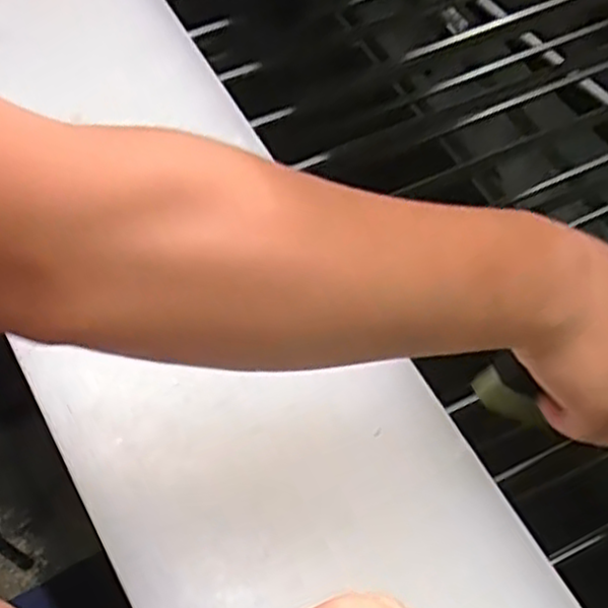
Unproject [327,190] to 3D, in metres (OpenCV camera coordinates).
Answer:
(0.008, -0.043, 0.321)

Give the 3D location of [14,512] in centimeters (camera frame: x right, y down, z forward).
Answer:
(-49.5, 35.4, 117.1)

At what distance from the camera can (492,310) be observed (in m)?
0.35

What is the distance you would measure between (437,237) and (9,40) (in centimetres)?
52.8

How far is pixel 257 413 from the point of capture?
477mm

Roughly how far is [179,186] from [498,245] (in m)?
0.15

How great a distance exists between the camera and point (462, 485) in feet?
1.59

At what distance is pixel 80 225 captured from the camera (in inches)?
10.31

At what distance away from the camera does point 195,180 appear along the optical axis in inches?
10.84

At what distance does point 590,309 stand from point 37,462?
1074 millimetres

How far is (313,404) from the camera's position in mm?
481

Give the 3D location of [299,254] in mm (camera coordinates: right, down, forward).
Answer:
(-3, -17, 302)

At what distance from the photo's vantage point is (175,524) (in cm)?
46.9

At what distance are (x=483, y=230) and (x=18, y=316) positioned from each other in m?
0.21

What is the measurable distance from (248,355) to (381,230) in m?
0.07

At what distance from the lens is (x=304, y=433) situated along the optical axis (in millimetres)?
482

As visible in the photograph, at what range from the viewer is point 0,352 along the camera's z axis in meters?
0.70
